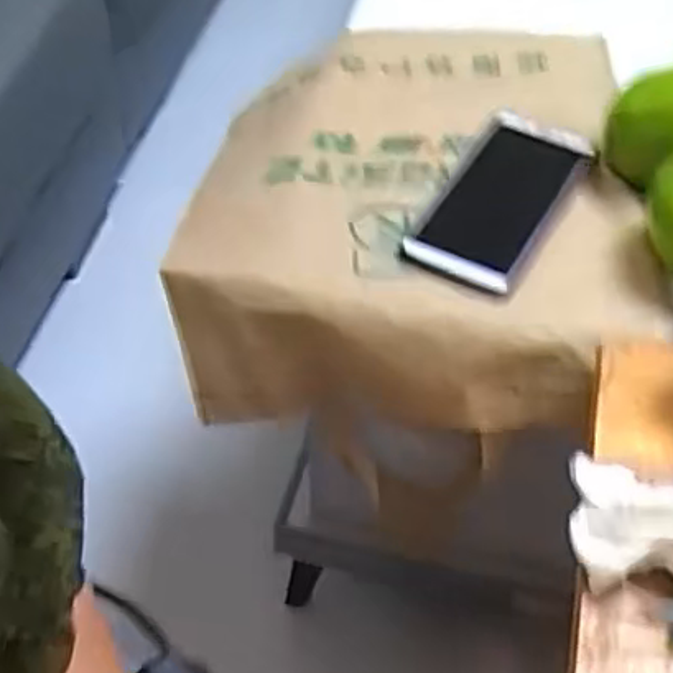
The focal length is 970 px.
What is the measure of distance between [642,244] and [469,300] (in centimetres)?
11.1

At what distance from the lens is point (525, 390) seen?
586 mm

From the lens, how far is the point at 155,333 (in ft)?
4.47

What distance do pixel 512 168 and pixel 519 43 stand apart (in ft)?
0.46

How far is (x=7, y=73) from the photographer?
118.5 cm

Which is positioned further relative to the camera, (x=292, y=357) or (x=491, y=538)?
(x=491, y=538)

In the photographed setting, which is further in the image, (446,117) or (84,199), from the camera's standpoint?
(84,199)

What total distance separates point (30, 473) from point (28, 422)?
0.062 ft

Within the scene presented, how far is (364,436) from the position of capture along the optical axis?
726 millimetres

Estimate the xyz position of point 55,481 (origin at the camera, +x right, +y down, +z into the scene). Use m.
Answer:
(-0.099, 0.051, 0.334)

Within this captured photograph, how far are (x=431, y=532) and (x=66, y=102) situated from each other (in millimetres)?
708

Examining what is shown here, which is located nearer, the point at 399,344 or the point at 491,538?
the point at 399,344

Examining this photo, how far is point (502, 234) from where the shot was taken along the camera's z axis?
62.8 cm

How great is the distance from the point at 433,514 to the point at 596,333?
0.33 m

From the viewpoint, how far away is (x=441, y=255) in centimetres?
60.9

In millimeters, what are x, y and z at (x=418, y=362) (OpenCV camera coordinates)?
(49, 16, 588)

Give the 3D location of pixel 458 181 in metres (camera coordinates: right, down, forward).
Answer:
(0.082, -0.104, 0.668)

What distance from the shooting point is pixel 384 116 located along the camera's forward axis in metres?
0.71

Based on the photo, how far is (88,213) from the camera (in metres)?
1.30

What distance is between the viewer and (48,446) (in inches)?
13.42

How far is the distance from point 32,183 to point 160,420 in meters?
0.38

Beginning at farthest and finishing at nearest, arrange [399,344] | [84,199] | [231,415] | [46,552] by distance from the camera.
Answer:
[84,199], [231,415], [399,344], [46,552]

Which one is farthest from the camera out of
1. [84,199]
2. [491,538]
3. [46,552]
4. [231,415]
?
[84,199]
